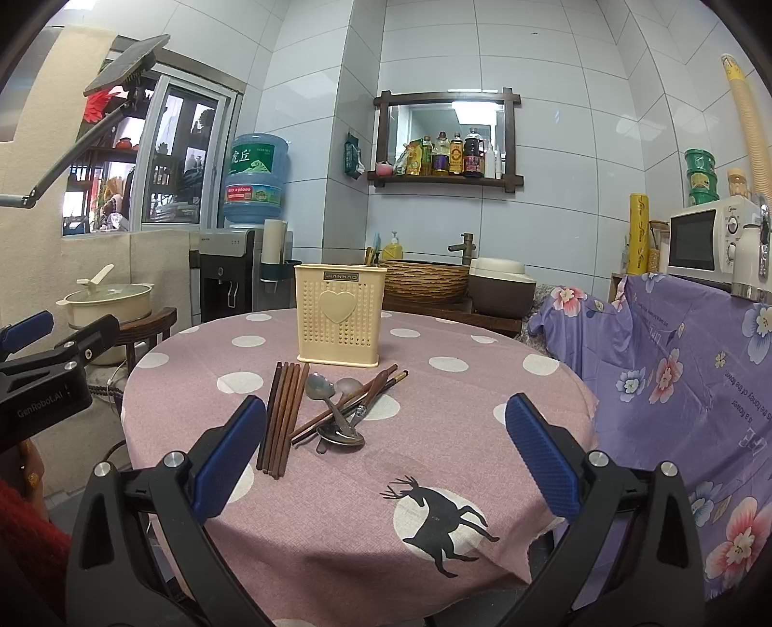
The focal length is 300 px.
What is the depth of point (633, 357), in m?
0.754
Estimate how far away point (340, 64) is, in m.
1.018
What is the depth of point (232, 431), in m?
0.079
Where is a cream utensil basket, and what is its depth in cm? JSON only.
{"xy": [338, 299], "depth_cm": 45.0}
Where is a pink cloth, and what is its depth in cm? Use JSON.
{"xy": [312, 543], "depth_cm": 15.1}
